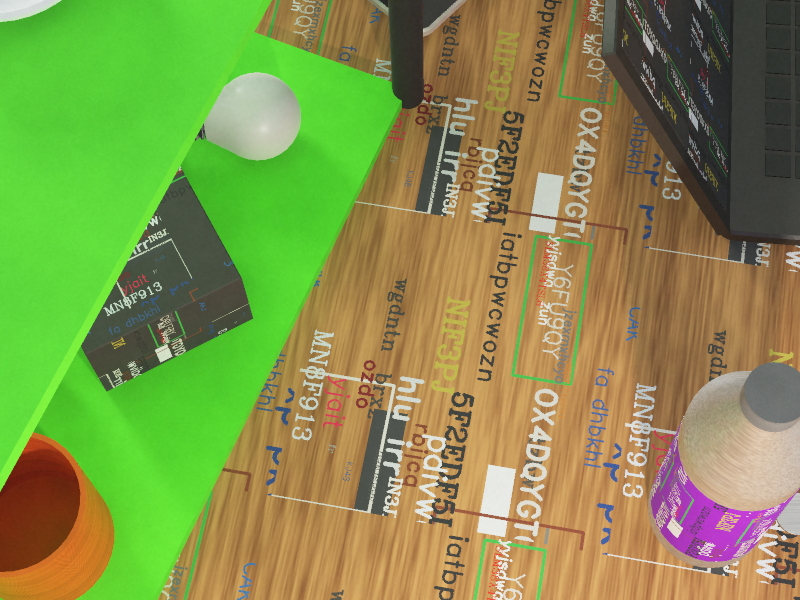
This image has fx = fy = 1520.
**What's the z-distance of the bottle at (729, 466) from the camera?**
Depth: 73.9 cm.

**How far is the bulb at (254, 117) beyond point (96, 251) as seen from the camera?**
I'd say 30.9 cm.

**Point (288, 6) is how far from the bulb at (254, 117)?**
roughly 13.6 cm

**Give me the direct distance from the bottle at (729, 466) to point (211, 401).**
Looks like 32.3 cm.

**Report the point-to-point distance between point (202, 231) and point (83, 576).**
20.7 cm or so.

**How far into the scene is point (202, 231), counting from the camera?**
It's roughly 88.8 cm from the lens.

**Which object, point (214, 303) or point (288, 6), has more distance to the camera?**
It's point (288, 6).

**Point (626, 24) to point (214, 303), how far?**
It's about 28.4 cm.

